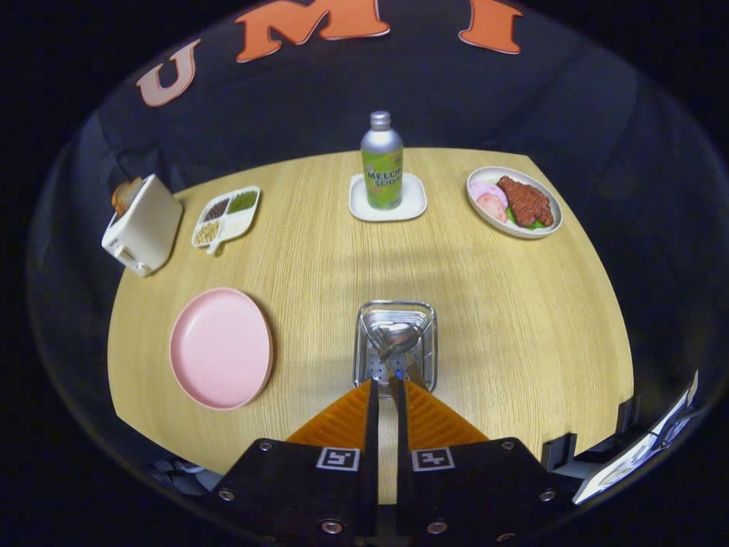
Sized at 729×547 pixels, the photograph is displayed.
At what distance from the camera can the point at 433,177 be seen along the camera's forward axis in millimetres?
461

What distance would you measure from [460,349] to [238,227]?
46.1cm

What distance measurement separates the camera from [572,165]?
0.474m

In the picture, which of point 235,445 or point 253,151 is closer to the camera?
point 235,445

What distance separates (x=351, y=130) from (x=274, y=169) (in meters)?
0.235

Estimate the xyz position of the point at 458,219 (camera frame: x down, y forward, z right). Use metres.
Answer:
(-0.108, 0.394, 0.157)

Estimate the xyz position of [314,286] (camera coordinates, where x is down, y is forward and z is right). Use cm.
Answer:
(2.1, 36.7, -7.6)

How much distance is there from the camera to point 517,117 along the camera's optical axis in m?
0.439

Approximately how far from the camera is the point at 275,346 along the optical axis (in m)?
0.323

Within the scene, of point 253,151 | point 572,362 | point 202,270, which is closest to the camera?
point 572,362

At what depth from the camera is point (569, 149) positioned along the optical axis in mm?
447

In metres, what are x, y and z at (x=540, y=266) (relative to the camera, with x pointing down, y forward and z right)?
(-0.016, 0.324, 0.277)

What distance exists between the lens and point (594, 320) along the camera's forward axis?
258mm

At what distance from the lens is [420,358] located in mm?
278

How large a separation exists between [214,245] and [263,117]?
0.434 metres

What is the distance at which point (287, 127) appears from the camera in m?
0.552

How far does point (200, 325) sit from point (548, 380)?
0.538 metres

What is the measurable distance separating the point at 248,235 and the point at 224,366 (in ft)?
0.927

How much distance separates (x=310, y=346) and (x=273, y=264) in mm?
173

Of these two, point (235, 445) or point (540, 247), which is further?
point (540, 247)

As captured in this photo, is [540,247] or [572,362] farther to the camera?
[540,247]

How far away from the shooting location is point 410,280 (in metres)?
0.347

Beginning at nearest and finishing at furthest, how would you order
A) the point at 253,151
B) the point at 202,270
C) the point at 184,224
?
the point at 202,270 < the point at 184,224 < the point at 253,151
